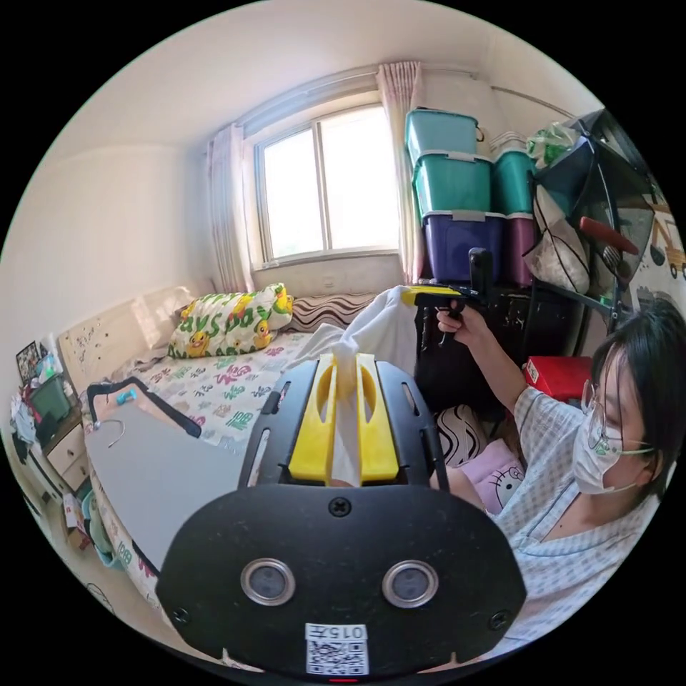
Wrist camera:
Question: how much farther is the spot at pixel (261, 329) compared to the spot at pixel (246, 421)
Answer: roughly 0.72 metres

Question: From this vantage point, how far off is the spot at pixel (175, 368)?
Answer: roughly 1.41 metres

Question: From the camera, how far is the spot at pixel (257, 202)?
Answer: roughly 2.10 metres

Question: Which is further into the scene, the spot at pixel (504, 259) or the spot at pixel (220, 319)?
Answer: the spot at pixel (220, 319)

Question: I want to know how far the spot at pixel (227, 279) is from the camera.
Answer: roughly 2.31 metres

